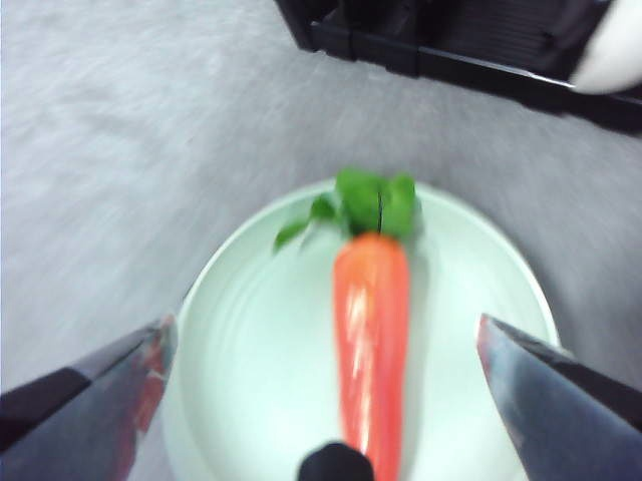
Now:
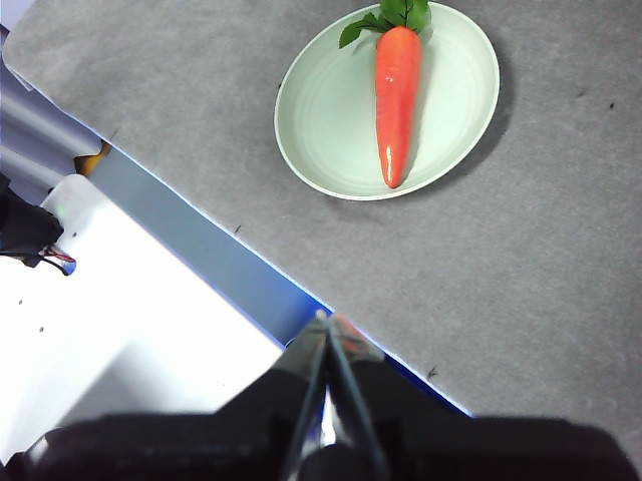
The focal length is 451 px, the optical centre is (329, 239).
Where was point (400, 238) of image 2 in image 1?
out of view
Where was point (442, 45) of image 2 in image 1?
[444, 251]
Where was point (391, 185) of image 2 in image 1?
out of view
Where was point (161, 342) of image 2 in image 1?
out of view
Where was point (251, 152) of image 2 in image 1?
hidden
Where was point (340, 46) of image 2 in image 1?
[277, 248]
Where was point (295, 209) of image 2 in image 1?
out of view
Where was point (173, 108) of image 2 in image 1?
[25, 320]
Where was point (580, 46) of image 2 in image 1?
out of view
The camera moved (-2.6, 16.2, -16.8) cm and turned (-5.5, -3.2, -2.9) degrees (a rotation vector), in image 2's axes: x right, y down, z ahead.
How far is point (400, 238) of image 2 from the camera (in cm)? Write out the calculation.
Match in image 1: out of view, so can't triangulate
Depth by eye: about 37.2 cm
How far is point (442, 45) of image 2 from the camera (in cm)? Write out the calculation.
Match in image 1: (444, 251)
Lens distortion: small
Without the rotation = (444, 251) rotated by (5.5, 3.2, 2.9) degrees = (472, 214)
Parallax in y = 214 - 45 = 169 px
Pixels from centre = 214 - 239 = -25 px
Depth = (focal length * move down - pixels from centre * move ahead) / parallax = (451 * 16.2 - (-25) * (-16.8)) / 169 = (7306.2 - 420) / 169 = 6886.2 / 169 = 40.7 cm
